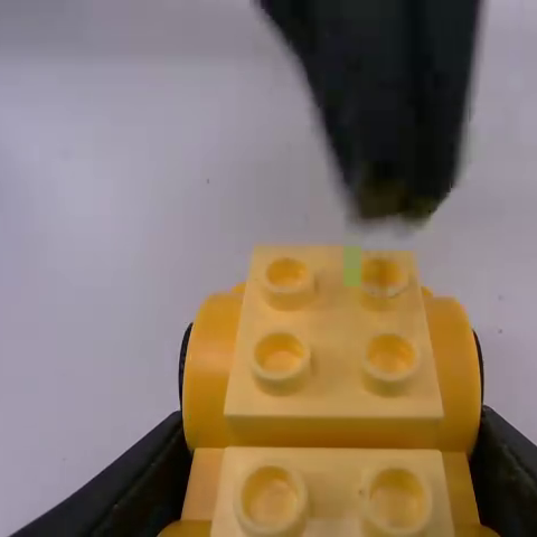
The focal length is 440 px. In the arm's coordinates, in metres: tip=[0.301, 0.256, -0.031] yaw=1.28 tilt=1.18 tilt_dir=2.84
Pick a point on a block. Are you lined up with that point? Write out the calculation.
Block: at (276, 491)
Where the gripper would land if lowered vertically: (330, 434)
Error right in the picture ≈ -0.008 m
Error up in the picture ≈ -0.020 m
Picture right, in the arm's axes = (cos(yaw), sin(yaw)) = (cos(1.28), sin(1.28)) = (0.287, 0.958)
Picture up, in the arm's axes = (-sin(yaw), cos(yaw)) = (-0.958, 0.287)
Move = error right * picture right + error up * picture up = -0.008 * (0.287, 0.958) + (-0.020) * (-0.958, 0.287) = (0.017, -0.013) m
New position = tip + move = (0.301, 0.256) + (0.017, -0.013) = (0.318, 0.243) m
Distance to move = sqrt(0.017^2 + (-0.013)^2) = 0.021 m
Lined up (within 0.02 m)? 0.021 >= 0.02, so no
